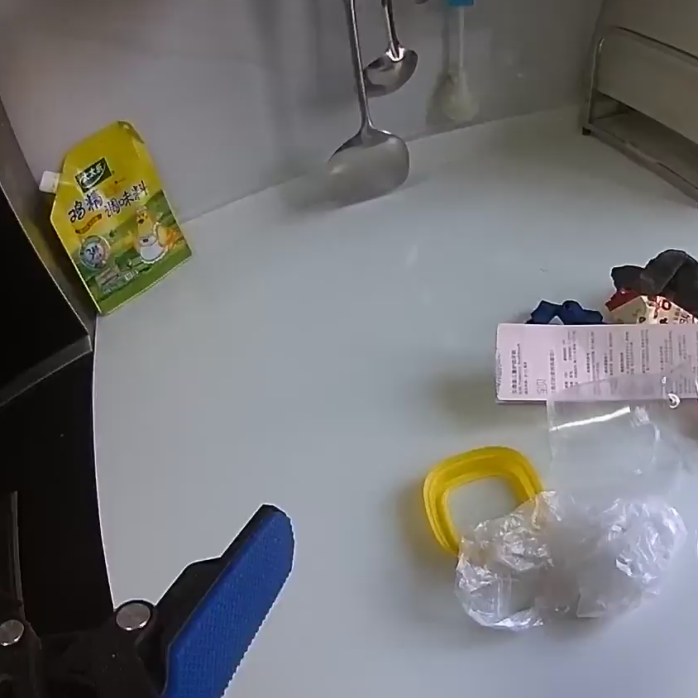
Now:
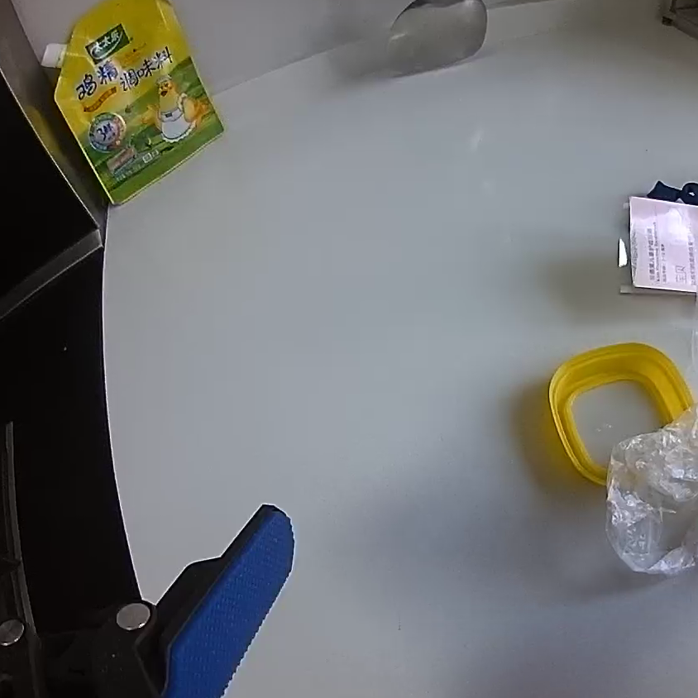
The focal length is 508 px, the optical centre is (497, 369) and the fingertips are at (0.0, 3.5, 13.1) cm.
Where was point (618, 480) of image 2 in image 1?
[467, 555]
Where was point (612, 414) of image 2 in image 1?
[481, 503]
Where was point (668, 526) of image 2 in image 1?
[516, 591]
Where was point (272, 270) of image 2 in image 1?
[224, 380]
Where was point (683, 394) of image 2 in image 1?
[537, 486]
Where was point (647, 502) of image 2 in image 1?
[495, 572]
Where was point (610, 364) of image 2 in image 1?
[479, 463]
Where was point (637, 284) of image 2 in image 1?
[501, 397]
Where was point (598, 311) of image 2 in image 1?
[477, 418]
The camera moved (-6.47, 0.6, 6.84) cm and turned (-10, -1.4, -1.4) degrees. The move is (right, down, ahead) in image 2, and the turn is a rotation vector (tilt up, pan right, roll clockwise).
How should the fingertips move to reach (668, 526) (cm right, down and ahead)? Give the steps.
In image 1: (516, 591)
Lens distortion: too large to triangulate
Depth ≈ 21.3 cm
Right of the camera ≈ 7.8 cm
Down from the camera ≈ 7.1 cm
From the fingertips = (right, down, depth) − fingertips = (7.8, 7.1, 21.3) − (0.0, 3.5, 13.1) = (7.8, 3.6, 8.2) cm
Is that point where the fingertips would close? no
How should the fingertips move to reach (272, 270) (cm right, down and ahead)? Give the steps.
In image 1: (224, 380)
Lens distortion: too large to triangulate
Depth ≈ 30.5 cm
Right of the camera ≈ -14.7 cm
Down from the camera ≈ -6.4 cm
From the fingertips = (right, down, depth) − fingertips = (-14.7, -6.4, 30.5) − (0.0, 3.5, 13.1) = (-14.7, -9.9, 17.4) cm
Is that point where the fingertips would close? no
